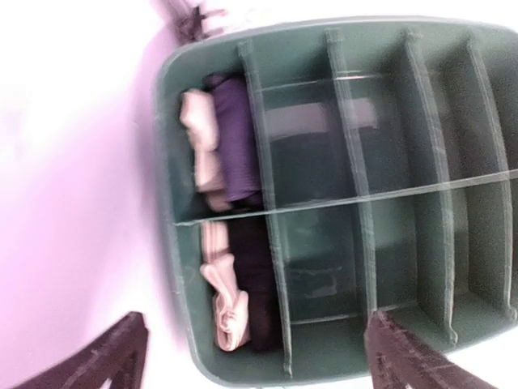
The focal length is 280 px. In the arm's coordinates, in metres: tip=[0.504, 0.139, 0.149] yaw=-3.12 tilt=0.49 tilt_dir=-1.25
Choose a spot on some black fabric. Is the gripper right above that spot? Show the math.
Black fabric: pixel (248, 242)
Going straight down, the gripper lands at: (283, 255)
Error right in the picture ~ -0.024 m
Error up in the picture ~ 0.016 m
Picture right, in the arm's axes = (cos(yaw), sin(yaw)) = (cos(-3.12), sin(-3.12)) = (-1.000, -0.022)
Picture up, in the arm's axes = (-sin(yaw), cos(yaw)) = (0.022, -1.000)
Move = error right * picture right + error up * picture up = -0.024 * (-1.000, -0.022) + 0.016 * (0.022, -1.000) = (0.024, -0.015) m
Goal = tip + move = (0.504, 0.139) + (0.024, -0.015) = (0.528, 0.124) m
Distance to move = sqrt(0.024**2 + (-0.015)**2) = 0.028 m
Lined up (within 0.02 m)? 0.028 >= 0.02, so no
